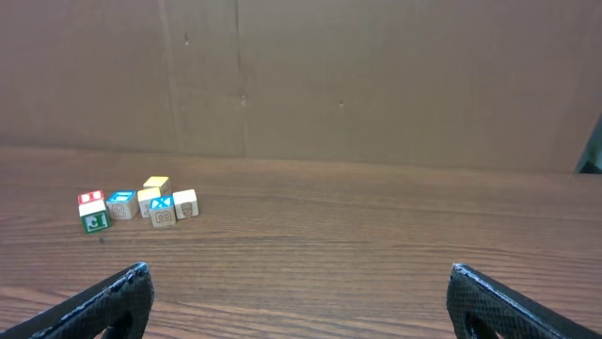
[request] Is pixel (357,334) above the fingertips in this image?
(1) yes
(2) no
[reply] (2)
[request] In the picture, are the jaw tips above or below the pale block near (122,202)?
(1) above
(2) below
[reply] (2)
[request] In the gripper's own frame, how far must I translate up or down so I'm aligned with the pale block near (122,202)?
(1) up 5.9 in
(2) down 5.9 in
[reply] (2)
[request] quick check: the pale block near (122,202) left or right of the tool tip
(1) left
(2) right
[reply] (1)
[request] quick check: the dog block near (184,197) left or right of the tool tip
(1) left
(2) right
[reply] (1)
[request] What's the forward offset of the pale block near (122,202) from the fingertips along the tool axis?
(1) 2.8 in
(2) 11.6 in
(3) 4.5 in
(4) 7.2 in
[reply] (2)
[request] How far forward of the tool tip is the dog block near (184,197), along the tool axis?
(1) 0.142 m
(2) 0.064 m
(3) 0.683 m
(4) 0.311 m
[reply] (4)
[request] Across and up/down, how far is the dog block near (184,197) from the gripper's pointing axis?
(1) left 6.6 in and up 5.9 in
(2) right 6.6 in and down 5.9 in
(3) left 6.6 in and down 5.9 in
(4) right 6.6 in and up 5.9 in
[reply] (3)
